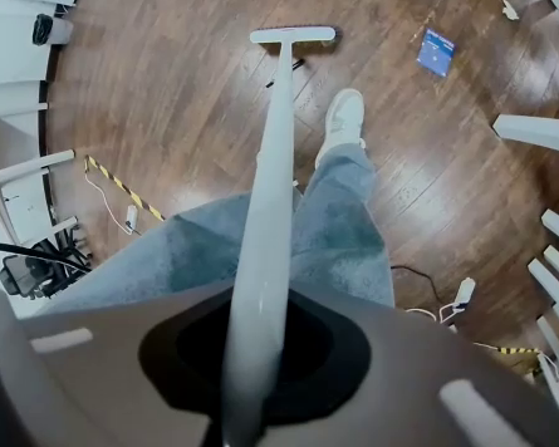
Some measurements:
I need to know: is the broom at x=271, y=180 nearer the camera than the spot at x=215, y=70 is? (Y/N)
Y
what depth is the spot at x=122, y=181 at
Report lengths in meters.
It's about 0.881 m away.
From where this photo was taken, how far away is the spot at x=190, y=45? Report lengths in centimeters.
45.2 cm, roughly.
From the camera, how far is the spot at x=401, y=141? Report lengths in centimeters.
Roughly 47.5 cm.
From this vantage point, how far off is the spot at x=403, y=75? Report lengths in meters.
0.380 m from the camera.
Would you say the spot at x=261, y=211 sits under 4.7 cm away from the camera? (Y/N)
N
